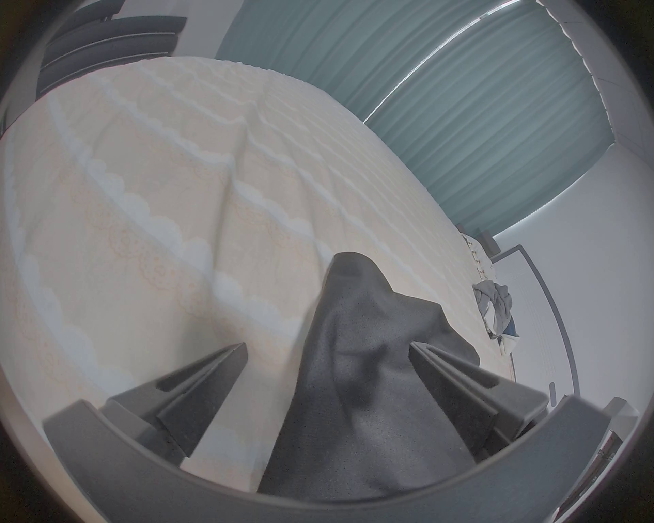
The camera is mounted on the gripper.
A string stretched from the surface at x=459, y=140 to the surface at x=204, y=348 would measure 1.777 metres.
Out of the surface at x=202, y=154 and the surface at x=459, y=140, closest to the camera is the surface at x=202, y=154.
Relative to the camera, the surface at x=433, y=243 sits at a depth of 0.419 metres.
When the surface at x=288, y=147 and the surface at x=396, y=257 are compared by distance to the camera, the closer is the surface at x=288, y=147.
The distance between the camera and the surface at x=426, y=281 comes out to 0.278 metres.
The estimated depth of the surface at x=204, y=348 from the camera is 0.070 metres.
